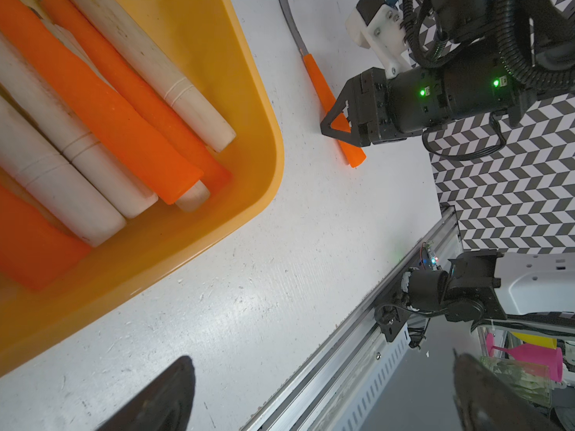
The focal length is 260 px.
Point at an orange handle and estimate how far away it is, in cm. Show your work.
Pixel: (113, 120)
Endpoints: (53, 88), (80, 59)
Span in the image = sqrt((80 - 53)^2 + (88 - 59)^2) = 40 px
True span: about 2.1 cm
Depth = focal length * true span / span in the image = 260 * 2.1 / 40 = 13.7 cm
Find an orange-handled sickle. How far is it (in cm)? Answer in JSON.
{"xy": [121, 76], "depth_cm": 17.3}
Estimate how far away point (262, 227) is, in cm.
27.3
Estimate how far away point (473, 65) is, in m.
0.21
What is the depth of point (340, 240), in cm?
36.1
